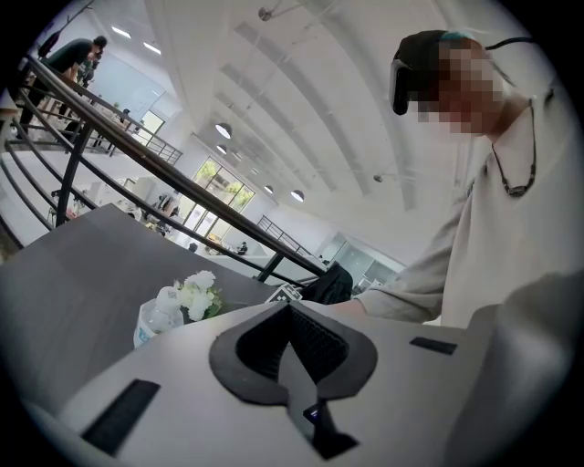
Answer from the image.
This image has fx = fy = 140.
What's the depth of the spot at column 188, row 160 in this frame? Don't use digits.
Four hundred seventy-eight centimetres
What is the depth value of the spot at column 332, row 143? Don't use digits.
Three hundred five centimetres
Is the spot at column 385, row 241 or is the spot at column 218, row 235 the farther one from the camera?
The spot at column 218, row 235
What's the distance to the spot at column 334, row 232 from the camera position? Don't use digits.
Four hundred fifty centimetres
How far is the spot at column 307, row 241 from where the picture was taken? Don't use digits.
Five hundred six centimetres
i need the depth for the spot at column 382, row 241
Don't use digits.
Three hundred twenty-one centimetres
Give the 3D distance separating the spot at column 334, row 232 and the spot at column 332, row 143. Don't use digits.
Two hundred sixty-nine centimetres
